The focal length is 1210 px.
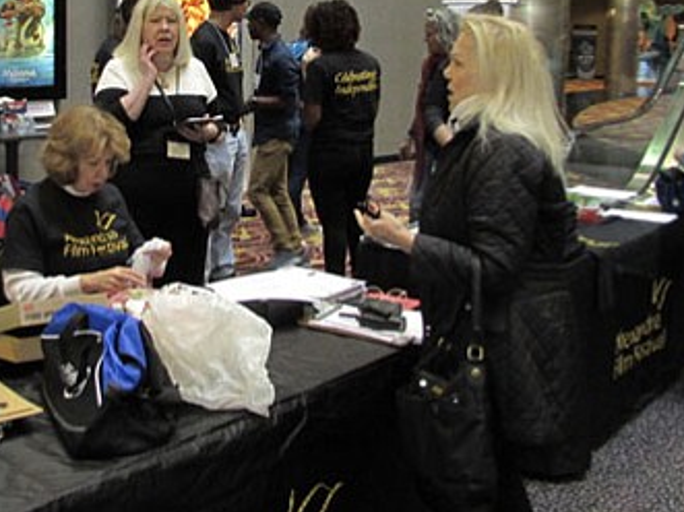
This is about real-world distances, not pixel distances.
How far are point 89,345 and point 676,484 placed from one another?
8.53ft

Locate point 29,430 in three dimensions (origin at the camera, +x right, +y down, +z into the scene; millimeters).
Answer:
(-541, 303, 2051)

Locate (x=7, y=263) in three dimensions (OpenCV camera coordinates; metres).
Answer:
(-0.79, 0.02, 2.81)

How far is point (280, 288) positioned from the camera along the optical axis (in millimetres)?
3172

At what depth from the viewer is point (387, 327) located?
113 inches

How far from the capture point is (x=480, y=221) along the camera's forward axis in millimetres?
2499

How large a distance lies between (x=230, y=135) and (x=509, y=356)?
138 inches

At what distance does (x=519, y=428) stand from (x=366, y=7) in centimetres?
972

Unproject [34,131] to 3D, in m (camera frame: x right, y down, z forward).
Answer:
(-2.02, -0.82, 7.79)

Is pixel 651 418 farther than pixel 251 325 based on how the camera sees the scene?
Yes

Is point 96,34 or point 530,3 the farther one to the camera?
point 530,3

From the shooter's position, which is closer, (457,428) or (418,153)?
(457,428)

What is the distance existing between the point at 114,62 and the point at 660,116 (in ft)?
14.9

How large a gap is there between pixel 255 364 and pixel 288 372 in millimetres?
245

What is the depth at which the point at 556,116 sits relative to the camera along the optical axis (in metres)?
2.71

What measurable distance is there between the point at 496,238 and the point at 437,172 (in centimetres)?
23

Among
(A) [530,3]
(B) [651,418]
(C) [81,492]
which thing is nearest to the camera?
(C) [81,492]

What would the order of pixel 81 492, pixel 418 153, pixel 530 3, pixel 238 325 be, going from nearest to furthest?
pixel 81 492 → pixel 238 325 → pixel 418 153 → pixel 530 3

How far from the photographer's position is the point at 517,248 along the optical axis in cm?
250

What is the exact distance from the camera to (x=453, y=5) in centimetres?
1086

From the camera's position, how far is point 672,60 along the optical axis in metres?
8.13

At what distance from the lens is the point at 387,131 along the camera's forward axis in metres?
12.5

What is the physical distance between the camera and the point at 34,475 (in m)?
1.87
